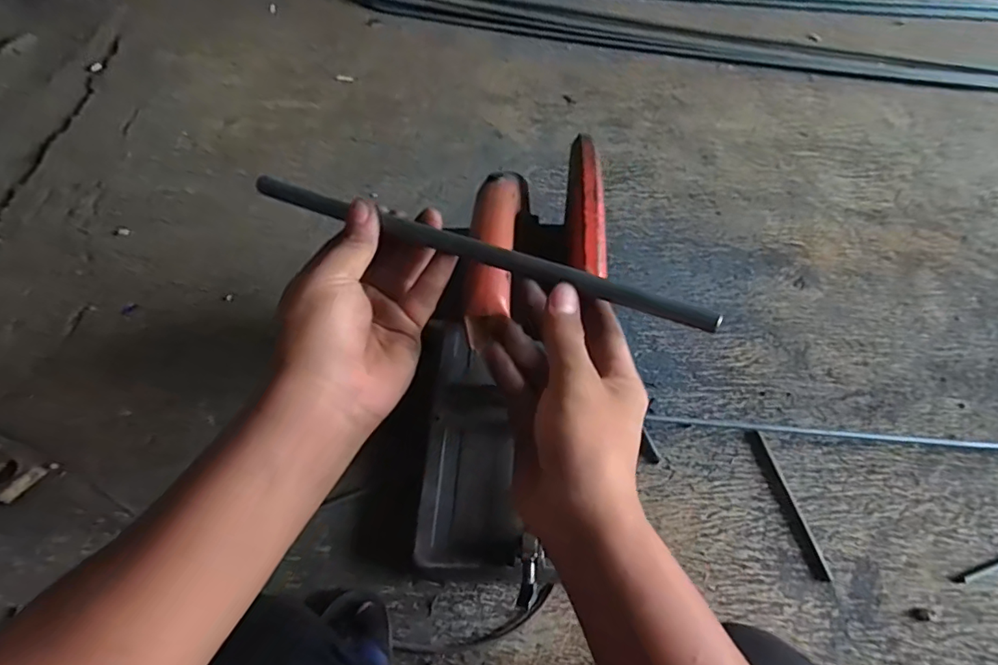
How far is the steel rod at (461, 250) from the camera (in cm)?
29.0
